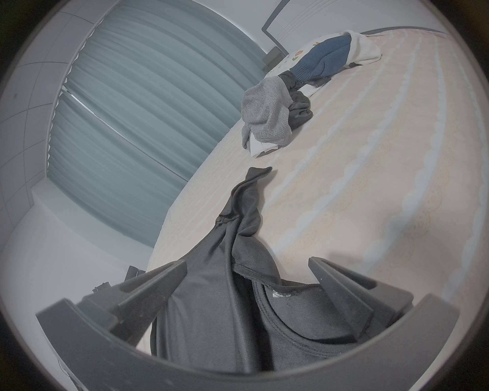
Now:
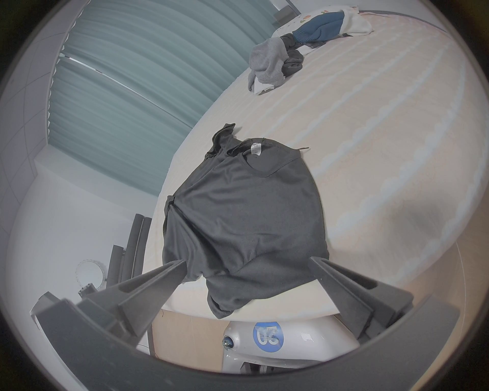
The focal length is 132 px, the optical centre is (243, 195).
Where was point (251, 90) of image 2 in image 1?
[247, 148]
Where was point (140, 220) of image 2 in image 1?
[134, 273]
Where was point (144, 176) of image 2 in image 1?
[139, 226]
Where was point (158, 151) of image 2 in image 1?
[154, 203]
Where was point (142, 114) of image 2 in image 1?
[137, 164]
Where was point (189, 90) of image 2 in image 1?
[184, 142]
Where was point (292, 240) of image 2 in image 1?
out of view
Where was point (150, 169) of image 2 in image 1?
[146, 220]
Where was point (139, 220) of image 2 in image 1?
[133, 273]
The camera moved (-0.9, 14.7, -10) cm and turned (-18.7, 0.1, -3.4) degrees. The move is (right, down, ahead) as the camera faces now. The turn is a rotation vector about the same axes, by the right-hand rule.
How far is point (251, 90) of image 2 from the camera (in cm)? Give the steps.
Match in image 1: (247, 148)
Lens distortion: too large to triangulate
Depth ≈ 45.1 cm
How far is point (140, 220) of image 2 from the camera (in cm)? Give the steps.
Match in image 1: (134, 273)
Lens distortion: too large to triangulate
Depth ≈ 193.9 cm
